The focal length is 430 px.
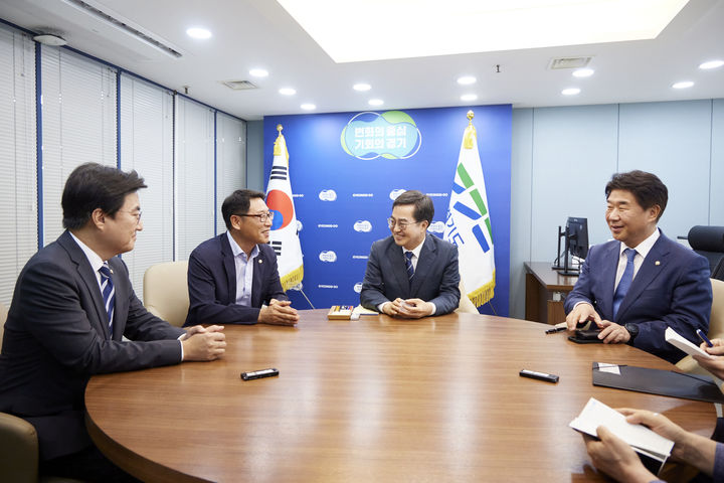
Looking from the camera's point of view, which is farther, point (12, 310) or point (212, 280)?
point (212, 280)

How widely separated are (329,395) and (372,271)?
5.31 feet

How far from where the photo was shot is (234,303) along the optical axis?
2525mm

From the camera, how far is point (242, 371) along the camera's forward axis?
1456 mm

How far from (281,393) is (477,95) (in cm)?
450

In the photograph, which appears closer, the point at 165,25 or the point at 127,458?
the point at 127,458

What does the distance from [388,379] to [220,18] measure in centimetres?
280

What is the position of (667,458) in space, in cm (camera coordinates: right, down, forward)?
(62, 44, 88)

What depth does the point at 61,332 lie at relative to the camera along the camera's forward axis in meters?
1.34

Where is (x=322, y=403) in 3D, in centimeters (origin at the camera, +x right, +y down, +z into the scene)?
(-11, 45, 120)

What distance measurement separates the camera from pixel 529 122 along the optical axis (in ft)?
18.3

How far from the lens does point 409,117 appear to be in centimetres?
558

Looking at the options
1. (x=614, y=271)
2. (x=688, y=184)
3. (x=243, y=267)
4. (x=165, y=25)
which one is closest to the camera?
(x=614, y=271)

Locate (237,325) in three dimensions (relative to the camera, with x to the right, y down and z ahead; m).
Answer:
(-0.63, 0.43, 2.18)

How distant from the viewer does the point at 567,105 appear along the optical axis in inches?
213

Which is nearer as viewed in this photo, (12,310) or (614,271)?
(12,310)

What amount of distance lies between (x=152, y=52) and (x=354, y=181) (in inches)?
111

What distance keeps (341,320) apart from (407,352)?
651 mm

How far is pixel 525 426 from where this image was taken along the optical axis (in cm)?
106

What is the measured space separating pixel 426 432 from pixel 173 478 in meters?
0.56

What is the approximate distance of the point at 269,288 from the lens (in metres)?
2.70

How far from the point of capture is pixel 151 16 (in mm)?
3004

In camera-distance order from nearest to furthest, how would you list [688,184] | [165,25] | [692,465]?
[692,465] < [165,25] < [688,184]
